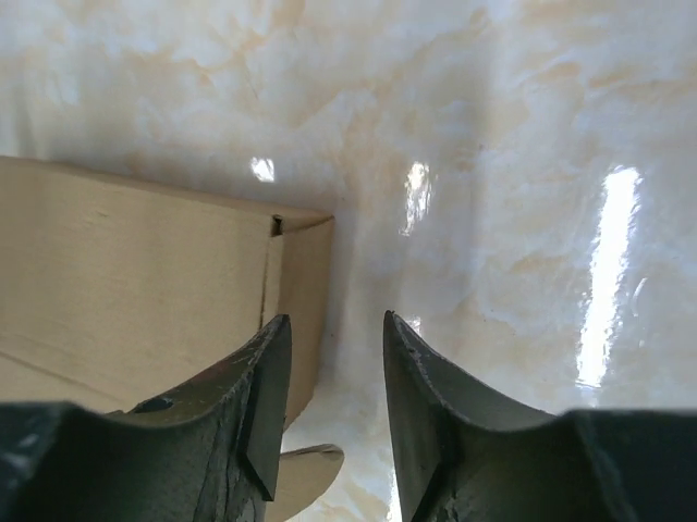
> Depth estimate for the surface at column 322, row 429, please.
217 millimetres.
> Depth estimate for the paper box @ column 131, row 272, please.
166 millimetres.
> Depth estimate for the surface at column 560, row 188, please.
159 millimetres.
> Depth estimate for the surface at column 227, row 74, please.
194 millimetres.
